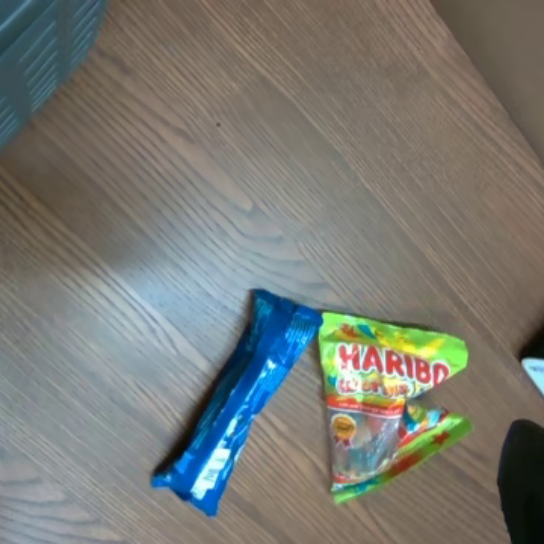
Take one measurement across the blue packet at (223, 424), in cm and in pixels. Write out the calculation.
True span ≈ 18.3 cm
Endpoints: (182, 500), (291, 302)
Apparent span = √((291 - 182)² + (500 - 302)²) = 226 px
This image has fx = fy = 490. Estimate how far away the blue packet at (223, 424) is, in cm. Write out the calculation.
Distance = focal length · true span / apparent span = 490 · 18.3 / 226 = 39.7 cm
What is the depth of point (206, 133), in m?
0.41
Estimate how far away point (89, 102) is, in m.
0.38
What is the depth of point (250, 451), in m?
0.44
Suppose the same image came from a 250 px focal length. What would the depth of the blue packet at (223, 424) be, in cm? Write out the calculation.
Distance = focal length · true span / apparent span = 250 · 18.3 / 226 = 20.2 cm
